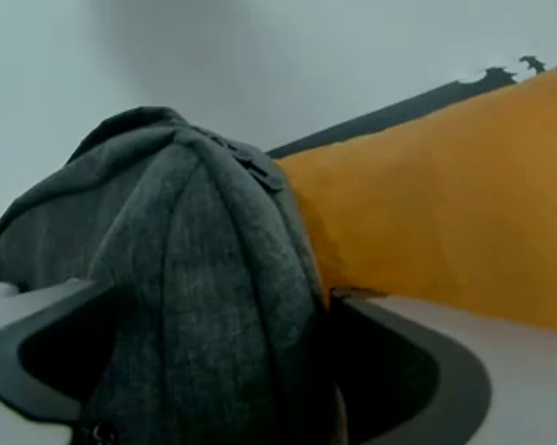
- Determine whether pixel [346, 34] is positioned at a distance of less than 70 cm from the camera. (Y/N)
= Y.
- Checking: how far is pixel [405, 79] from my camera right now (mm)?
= 328
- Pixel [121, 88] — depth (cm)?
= 34.9
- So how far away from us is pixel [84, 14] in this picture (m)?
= 0.280
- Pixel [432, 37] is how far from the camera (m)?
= 0.296
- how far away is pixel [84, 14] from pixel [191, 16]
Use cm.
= 21.5
